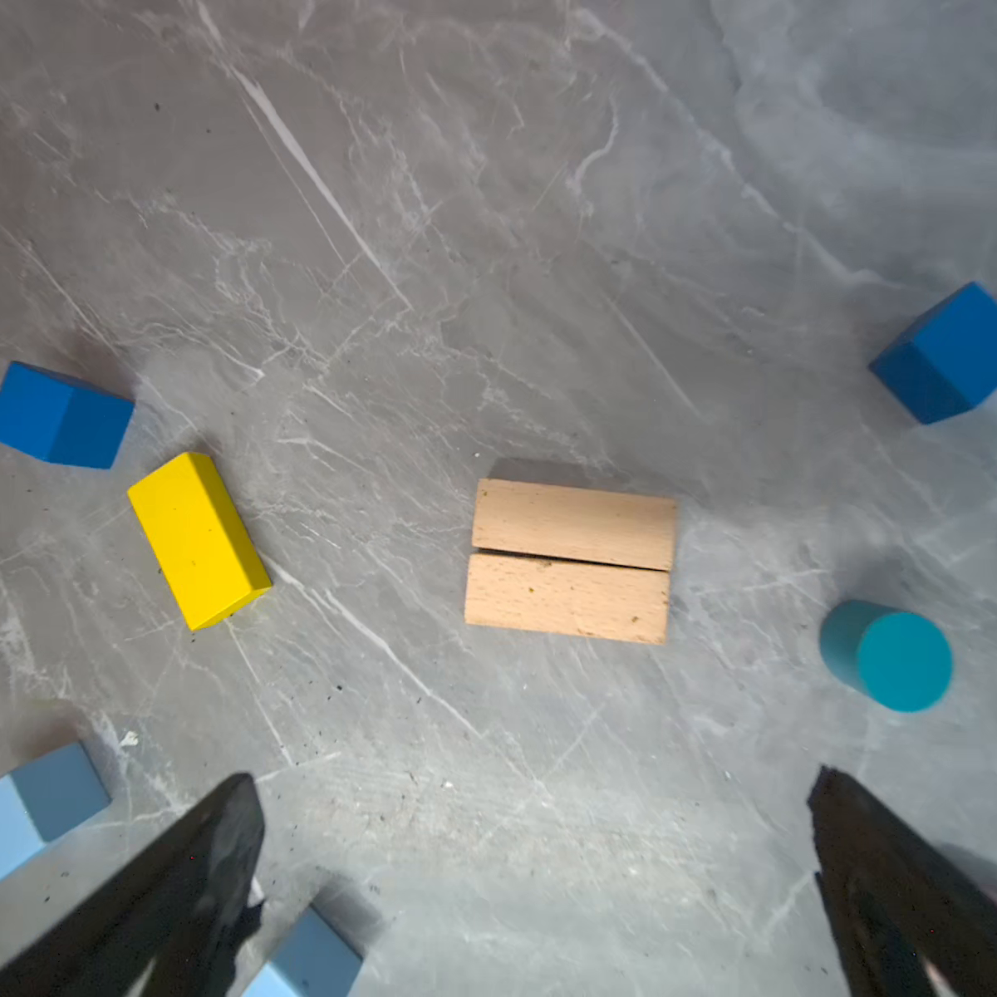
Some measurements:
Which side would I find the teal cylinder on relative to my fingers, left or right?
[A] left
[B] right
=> B
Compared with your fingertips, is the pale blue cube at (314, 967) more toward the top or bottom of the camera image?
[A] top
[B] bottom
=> B
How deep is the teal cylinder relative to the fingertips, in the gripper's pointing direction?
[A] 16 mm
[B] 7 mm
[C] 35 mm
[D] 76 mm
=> D
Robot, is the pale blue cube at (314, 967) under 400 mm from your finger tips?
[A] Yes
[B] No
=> A
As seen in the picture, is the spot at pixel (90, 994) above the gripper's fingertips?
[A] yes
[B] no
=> B
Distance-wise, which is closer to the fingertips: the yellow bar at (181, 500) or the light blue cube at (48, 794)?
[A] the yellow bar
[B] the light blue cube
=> A
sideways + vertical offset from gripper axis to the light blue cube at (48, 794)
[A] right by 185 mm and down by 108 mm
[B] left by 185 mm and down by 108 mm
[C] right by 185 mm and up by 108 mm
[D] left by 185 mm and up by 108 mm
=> B
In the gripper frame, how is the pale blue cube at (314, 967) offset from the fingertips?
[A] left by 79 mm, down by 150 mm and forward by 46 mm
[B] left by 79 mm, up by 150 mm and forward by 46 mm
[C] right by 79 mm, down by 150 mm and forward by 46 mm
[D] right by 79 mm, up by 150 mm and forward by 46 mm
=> A
